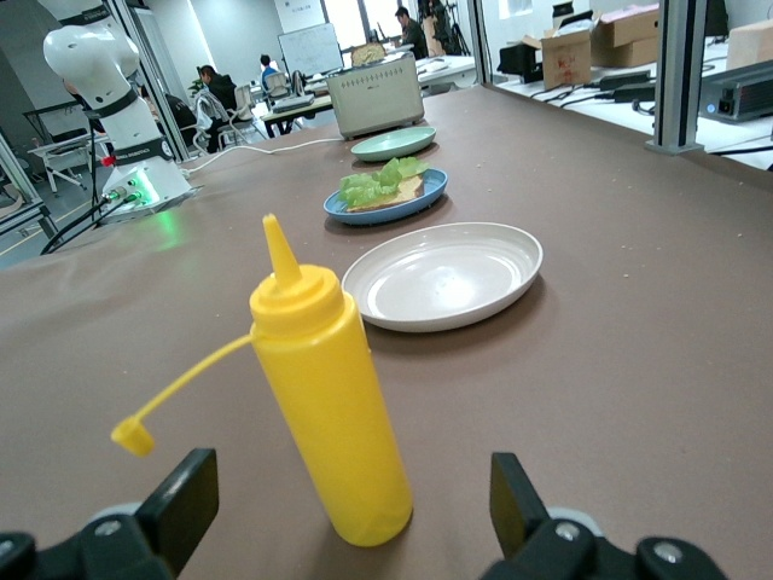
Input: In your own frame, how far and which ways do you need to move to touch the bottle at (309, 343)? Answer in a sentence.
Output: It needs 2.0 centimeters left, 3.7 centimeters up and 2.2 centimeters forward.
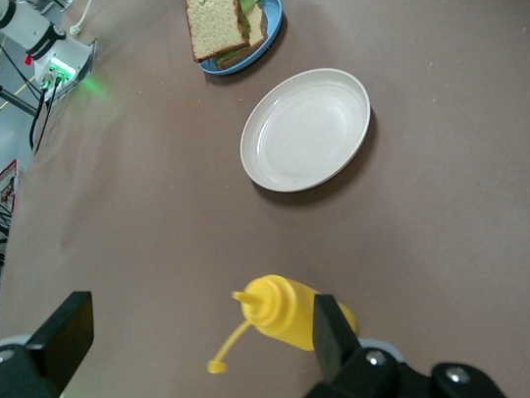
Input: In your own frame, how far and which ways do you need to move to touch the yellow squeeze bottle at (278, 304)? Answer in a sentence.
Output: It needs 5.2 centimeters right, 7.6 centimeters down and 14.8 centimeters forward.
